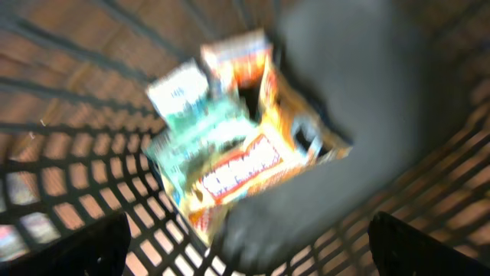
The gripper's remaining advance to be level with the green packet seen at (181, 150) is 18.1 cm.
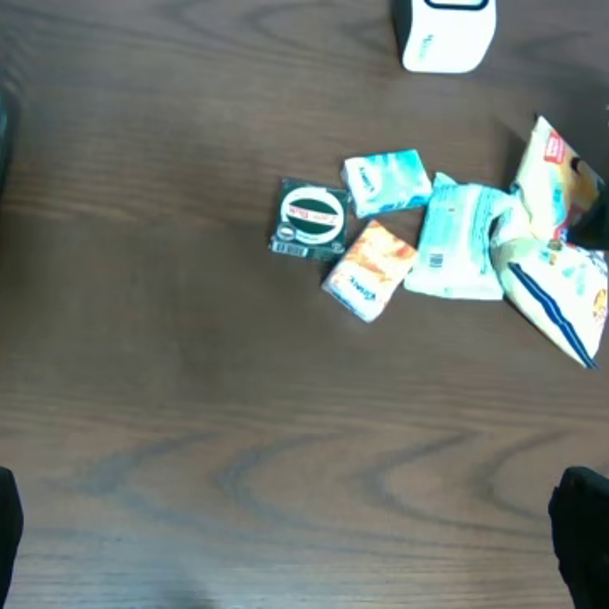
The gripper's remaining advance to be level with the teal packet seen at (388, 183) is 42.2 cm.
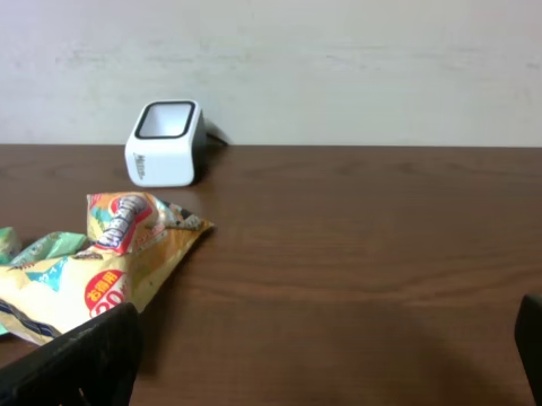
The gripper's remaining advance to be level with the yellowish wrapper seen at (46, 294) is 10.9 cm.
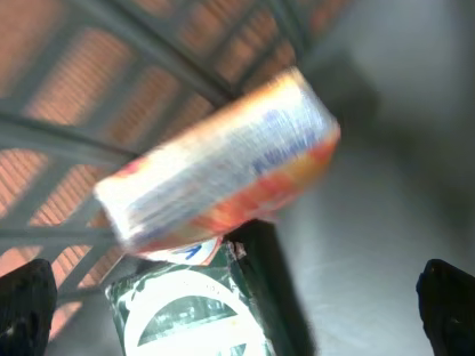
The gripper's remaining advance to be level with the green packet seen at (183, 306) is 3.9 cm.
